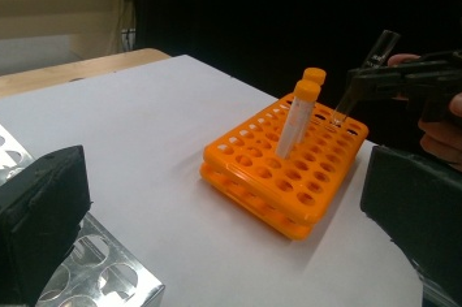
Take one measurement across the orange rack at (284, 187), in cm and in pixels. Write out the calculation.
True size ≈ 12.3 cm
Edge pixels: (233, 129), (338, 187)
Apparent size = √((338 - 233)² + (187 - 129)²) = 120 px
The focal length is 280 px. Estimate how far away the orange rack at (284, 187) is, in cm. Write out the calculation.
Distance = focal length · true size / apparent size = 280 · 12.3 / 120 = 28.7 cm
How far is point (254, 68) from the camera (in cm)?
121.5
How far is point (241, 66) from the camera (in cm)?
125.8
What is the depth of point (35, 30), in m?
1.469
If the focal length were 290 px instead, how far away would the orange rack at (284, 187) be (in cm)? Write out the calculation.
Distance = focal length · true size / apparent size = 290 · 12.3 / 120 = 29.7 cm
